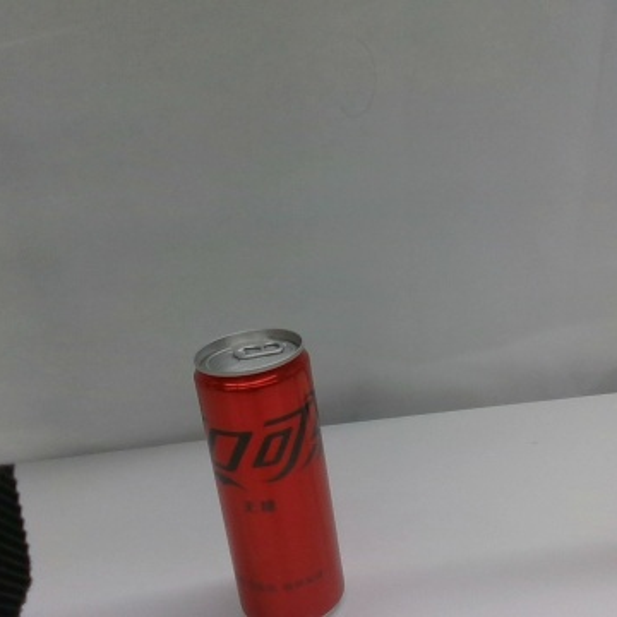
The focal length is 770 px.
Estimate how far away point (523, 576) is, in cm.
41.0
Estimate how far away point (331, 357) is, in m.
0.62
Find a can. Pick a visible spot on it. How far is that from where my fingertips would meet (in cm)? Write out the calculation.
Where the fingertips would meet: pixel (354, 521), depth ~ 11.9 cm
Can: pixel (271, 472), depth ~ 35.9 cm
Ahead = object depth - fingertip depth = 35.9 - 11.9 = 24.0 cm
Right of the fingertips ~ -2.4 cm
Down from the fingertips ~ 4.2 cm
Total distance = sqrt(ahead**2 + right**2 + down**2) = sqrt(24.0**2 + (-2.4)**2 + 4.2**2) = 24.5 cm
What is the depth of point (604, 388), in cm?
63.8
